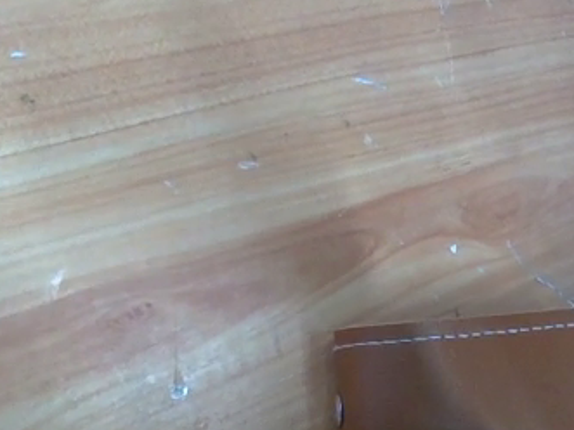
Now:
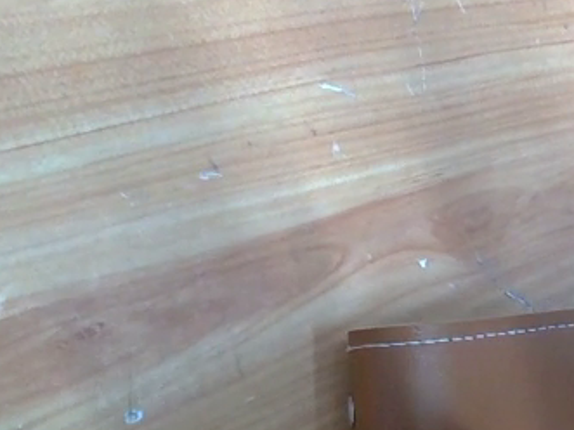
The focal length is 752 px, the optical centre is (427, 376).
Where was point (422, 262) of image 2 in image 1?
[452, 248]
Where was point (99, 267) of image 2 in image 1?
[147, 251]
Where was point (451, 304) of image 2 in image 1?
[482, 288]
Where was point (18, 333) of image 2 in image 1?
[72, 312]
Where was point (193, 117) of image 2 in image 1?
[232, 109]
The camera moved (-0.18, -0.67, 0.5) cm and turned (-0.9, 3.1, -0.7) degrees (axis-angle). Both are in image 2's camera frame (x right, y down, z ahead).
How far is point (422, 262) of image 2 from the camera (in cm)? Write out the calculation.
In image 1: (452, 248)
Lens distortion: small
Without the rotation = (452, 248) rotated by (0.9, -3.1, 0.7) degrees = (413, 236)
Shift in y = 236 - 262 = -26 px
Pixels from centre = 236 - 376 = -140 px
Depth = (focal length × move down - pixels from centre × move ahead) / shift = (752 × (-0.67) - (-140) × 0.5) / (-26) = (-503.84 - (-70)) / (-26) = -433.84 / (-26) = 16.7 cm
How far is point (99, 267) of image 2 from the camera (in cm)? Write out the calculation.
In image 1: (147, 251)
Lens distortion: small
Without the rotation = (147, 251) rotated by (0.9, -3.1, 0.7) degrees = (100, 232)
Shift in y = 232 - 267 = -35 px
Pixels from centre = 232 - 376 = -144 px
Depth = (focal length × move down - pixels from centre × move ahead) / shift = (752 × (-0.67) - (-144) × 0.5) / (-35) = (-503.84 - (-72)) / (-35) = -431.84 / (-35) = 12.3 cm
